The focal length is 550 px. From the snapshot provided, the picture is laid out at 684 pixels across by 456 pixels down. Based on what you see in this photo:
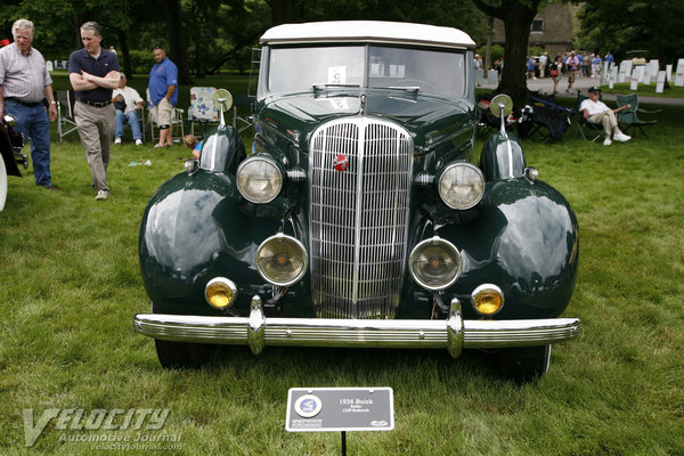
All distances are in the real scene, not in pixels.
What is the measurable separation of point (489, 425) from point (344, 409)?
109cm

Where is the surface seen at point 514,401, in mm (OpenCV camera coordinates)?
(958, 964, 3053)

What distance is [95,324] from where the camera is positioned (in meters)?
3.87

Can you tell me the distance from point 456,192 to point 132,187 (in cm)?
607

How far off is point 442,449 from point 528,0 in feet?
44.3

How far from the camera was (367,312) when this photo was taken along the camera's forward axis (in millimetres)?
3064

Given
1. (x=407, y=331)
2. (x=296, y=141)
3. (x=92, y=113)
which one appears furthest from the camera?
(x=92, y=113)

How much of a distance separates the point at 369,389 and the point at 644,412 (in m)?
1.71

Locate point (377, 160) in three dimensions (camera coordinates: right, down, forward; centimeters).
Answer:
(19, -37, 298)

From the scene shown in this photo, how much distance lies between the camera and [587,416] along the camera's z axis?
2.90 meters

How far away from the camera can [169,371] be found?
3287 millimetres

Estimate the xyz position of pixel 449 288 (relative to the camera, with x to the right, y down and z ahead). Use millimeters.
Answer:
(578, 327, 2955)

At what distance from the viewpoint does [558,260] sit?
2887mm

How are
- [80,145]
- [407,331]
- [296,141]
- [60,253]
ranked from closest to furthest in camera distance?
1. [407,331]
2. [296,141]
3. [60,253]
4. [80,145]

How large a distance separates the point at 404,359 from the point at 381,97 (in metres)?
1.73

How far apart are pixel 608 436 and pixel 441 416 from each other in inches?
32.3

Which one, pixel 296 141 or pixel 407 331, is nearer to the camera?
pixel 407 331

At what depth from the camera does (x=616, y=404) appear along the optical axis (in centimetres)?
304

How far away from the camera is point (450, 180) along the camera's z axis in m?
3.04

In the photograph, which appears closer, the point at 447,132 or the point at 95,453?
the point at 95,453

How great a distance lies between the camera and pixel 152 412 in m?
2.93

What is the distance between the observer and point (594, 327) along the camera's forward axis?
4.00 metres
